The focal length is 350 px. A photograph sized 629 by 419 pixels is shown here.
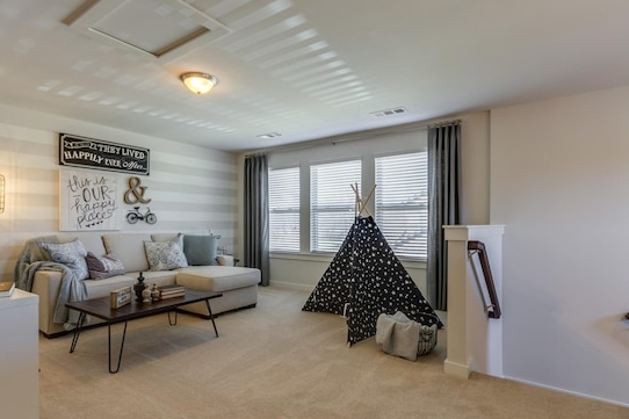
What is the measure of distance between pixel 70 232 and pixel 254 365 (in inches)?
119

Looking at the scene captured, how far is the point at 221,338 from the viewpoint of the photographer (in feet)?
10.4

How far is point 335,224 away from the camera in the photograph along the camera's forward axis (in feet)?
17.2

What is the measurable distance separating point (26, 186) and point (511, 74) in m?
5.02

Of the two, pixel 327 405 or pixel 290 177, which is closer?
pixel 327 405

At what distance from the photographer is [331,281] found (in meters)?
4.18

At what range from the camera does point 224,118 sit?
165 inches

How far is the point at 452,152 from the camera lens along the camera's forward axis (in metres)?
4.23

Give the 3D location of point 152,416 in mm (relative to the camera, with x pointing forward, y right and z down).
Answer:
(1864, -915, 1165)

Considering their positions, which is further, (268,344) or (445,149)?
(445,149)

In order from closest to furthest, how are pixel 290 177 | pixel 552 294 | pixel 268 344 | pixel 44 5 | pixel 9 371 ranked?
pixel 9 371 < pixel 44 5 < pixel 268 344 < pixel 552 294 < pixel 290 177

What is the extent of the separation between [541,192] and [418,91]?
67.3 inches

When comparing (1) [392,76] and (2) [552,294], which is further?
(2) [552,294]

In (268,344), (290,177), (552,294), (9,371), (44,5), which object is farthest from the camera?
(290,177)

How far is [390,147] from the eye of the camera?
15.7 feet

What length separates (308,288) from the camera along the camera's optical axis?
5.43 metres

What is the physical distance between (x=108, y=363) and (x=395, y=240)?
354 cm

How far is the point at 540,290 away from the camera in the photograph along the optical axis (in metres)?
3.76

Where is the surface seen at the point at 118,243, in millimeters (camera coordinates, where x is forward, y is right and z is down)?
(4225, -2487, 428)

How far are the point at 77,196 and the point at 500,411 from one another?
184 inches

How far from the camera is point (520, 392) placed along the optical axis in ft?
7.44

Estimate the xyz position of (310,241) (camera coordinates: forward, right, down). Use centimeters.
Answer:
(549, -8, 52)

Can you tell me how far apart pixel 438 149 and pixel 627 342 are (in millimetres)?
2601
